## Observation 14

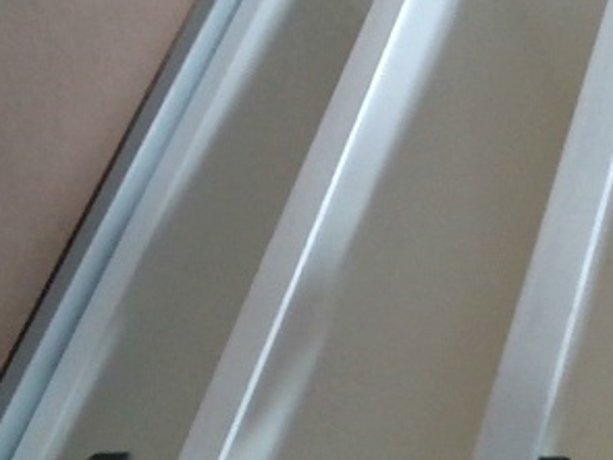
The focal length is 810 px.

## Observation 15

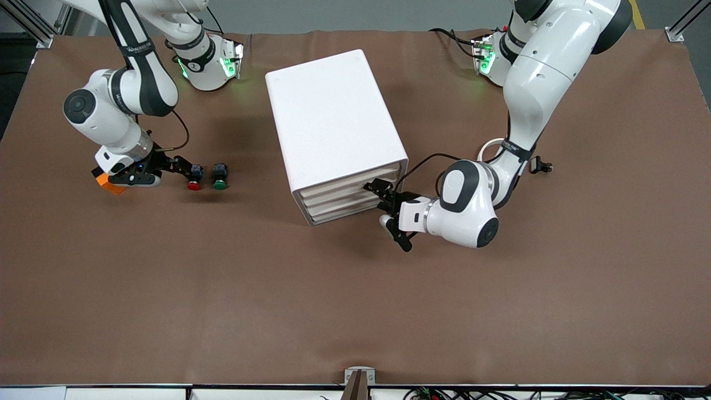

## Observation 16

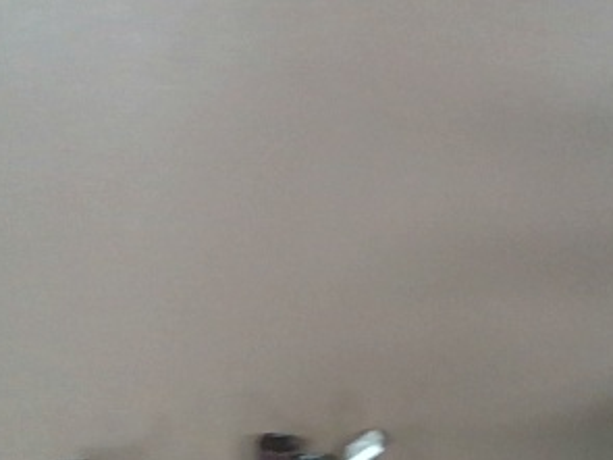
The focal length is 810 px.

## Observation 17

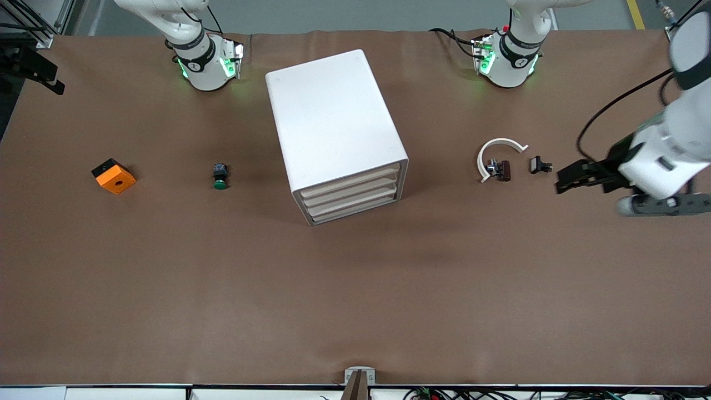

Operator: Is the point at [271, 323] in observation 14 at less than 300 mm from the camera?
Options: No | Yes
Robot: Yes
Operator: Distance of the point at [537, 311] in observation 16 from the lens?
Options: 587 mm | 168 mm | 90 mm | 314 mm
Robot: 587 mm
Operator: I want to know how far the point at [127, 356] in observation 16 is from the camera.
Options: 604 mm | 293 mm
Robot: 604 mm
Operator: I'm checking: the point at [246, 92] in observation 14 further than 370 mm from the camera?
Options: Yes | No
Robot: No
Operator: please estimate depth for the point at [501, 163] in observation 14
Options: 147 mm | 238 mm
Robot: 238 mm
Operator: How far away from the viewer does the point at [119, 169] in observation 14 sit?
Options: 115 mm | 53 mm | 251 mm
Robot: 251 mm
